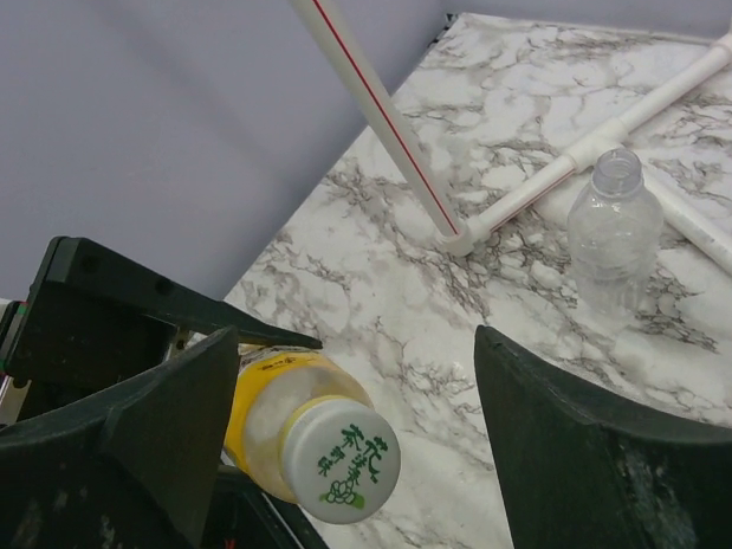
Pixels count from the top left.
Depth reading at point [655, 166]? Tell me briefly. Measured from the camera, point [655, 166] is 49.3 cm away.
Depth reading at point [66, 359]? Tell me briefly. Measured from the camera, point [66, 359] is 19.9 cm away.
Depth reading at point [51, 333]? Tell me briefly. Measured from the camera, point [51, 333] is 19.3 cm away.
